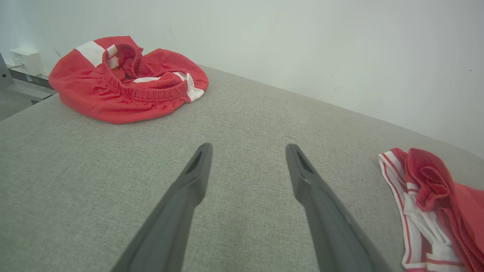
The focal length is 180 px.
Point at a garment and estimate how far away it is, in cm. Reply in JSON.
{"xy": [121, 86], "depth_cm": 23.0}
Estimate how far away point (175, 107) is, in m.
0.264
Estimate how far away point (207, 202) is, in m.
0.179
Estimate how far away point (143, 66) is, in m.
0.314
